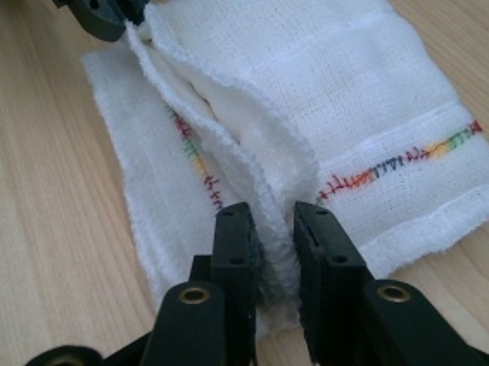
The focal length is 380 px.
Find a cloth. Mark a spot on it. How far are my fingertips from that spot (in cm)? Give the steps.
Where the fingertips would meet: at (270, 235), depth ≈ 11.2 cm
Cloth: at (318, 116), depth ≈ 11.8 cm
Forward = object depth - fingertip depth = 11.8 - 11.2 = 0.6 cm
Right of the fingertips ≈ 1.6 cm
Down from the fingertips ≈ -3.7 cm
Total distance = √(forward² + right² + down²) = √(0.6² + 1.6² + (-3.7)²) = 4.1 cm
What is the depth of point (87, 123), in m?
0.162
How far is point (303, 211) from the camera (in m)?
0.095
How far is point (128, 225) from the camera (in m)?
0.138
